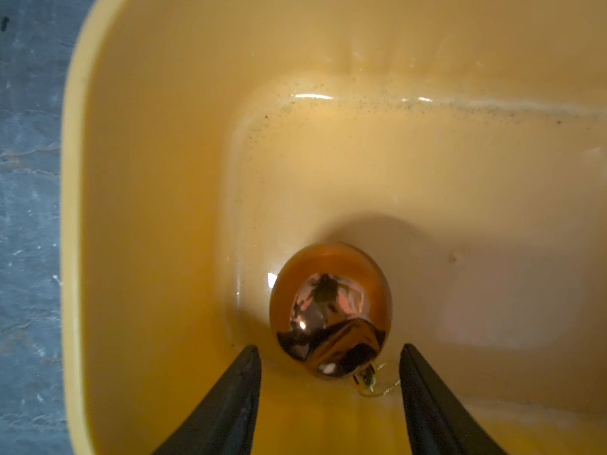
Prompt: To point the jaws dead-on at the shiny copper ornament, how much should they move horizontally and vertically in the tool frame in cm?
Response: 0.1 cm to the left and 2.6 cm up.

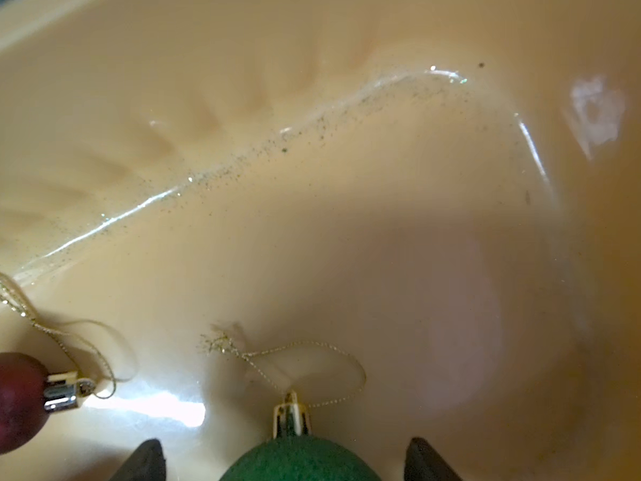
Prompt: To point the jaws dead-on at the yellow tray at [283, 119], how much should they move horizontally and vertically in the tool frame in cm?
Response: 0.2 cm to the left and 7.6 cm up.

